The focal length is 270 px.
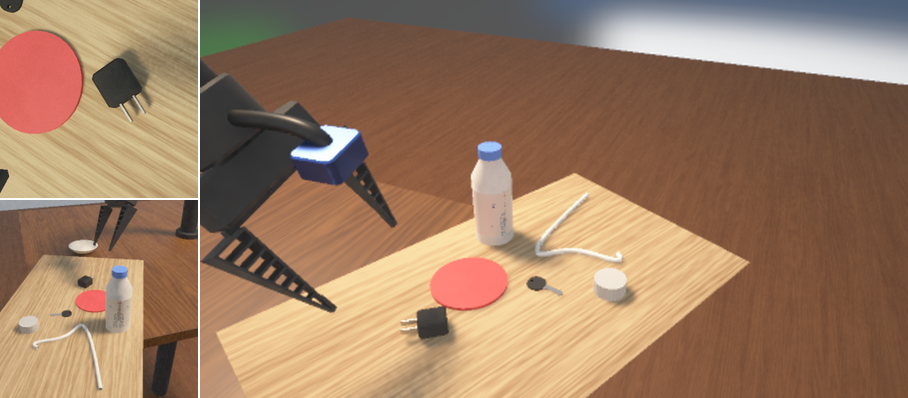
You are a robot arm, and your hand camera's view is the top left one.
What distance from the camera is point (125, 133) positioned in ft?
0.767

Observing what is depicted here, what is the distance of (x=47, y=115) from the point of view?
25.5 centimetres

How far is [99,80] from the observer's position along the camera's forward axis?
0.220m

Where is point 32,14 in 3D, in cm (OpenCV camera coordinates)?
(-6.2, -7.9, 26.8)

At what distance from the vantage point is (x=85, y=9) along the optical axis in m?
0.250

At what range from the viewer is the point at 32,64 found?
0.262 m

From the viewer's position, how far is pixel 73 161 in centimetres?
24.9

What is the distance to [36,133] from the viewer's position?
0.848 ft

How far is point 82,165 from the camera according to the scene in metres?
0.247

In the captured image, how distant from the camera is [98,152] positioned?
9.52 inches
